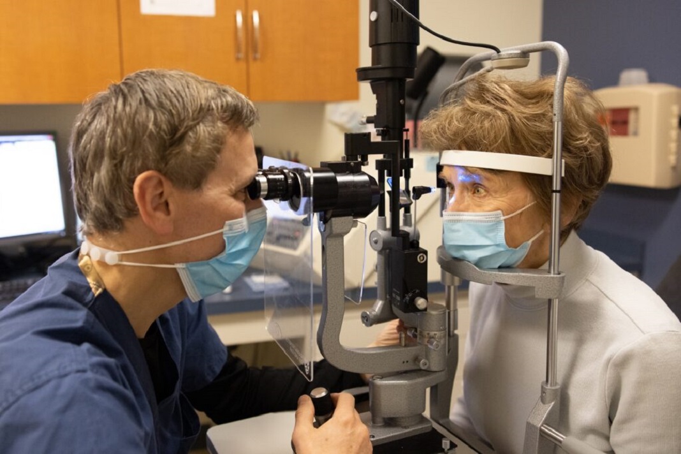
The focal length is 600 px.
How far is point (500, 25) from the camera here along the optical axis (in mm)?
2996

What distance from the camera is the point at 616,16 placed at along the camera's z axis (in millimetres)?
2545

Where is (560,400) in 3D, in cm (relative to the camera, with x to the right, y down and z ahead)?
(38, 30, 103)

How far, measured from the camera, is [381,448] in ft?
3.31

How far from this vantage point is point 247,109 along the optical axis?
101 centimetres

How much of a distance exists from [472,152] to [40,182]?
5.85ft

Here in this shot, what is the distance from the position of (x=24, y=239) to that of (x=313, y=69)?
127 cm

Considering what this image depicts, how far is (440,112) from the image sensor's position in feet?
3.95

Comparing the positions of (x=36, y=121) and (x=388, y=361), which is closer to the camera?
(x=388, y=361)

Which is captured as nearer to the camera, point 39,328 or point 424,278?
point 39,328

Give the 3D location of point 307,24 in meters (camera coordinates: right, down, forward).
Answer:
(-0.13, -0.78, 2.30)

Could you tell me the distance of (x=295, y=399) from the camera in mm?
1352

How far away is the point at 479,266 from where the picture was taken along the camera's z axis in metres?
1.08

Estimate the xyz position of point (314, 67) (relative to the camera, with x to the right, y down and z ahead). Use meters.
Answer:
(-0.10, -0.63, 2.35)

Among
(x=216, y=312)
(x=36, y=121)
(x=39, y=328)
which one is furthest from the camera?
(x=36, y=121)

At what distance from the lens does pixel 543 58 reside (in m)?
3.13

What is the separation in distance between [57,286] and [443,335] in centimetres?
64

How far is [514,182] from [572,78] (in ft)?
0.81

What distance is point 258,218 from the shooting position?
1.05 metres

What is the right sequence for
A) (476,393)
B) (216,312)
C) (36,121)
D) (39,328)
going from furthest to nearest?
(36,121), (216,312), (476,393), (39,328)

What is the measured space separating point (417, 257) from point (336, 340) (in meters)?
0.20

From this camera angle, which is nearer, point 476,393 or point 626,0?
point 476,393

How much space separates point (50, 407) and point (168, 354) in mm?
353
